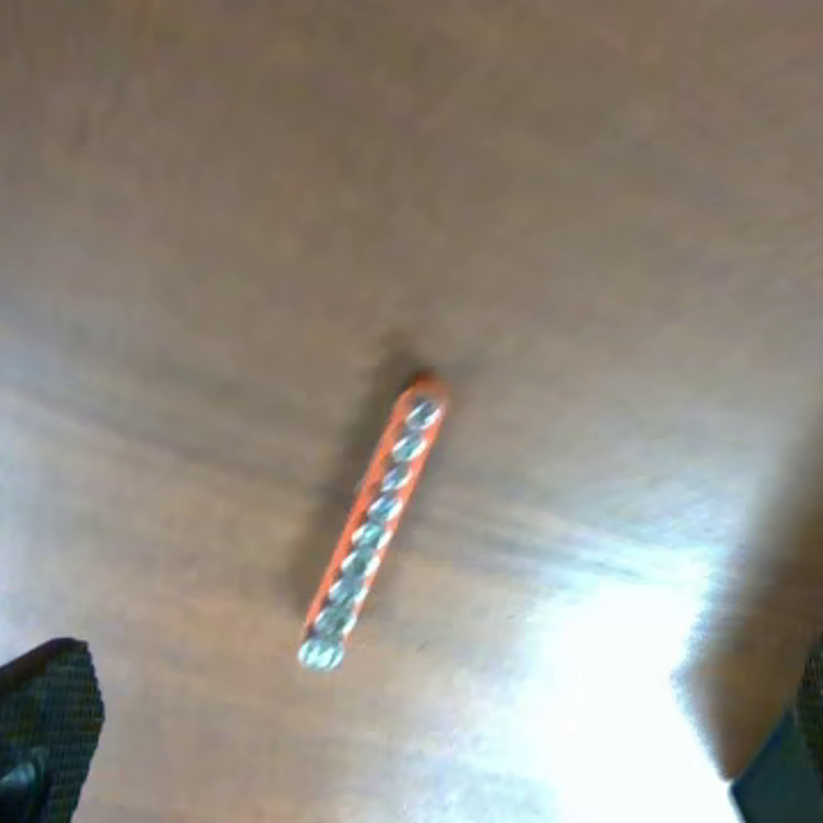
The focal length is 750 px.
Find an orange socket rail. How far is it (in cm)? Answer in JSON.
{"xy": [419, 410], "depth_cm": 25.9}
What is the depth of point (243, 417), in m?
0.270
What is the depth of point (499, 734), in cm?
33.5
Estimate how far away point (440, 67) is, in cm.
23.0
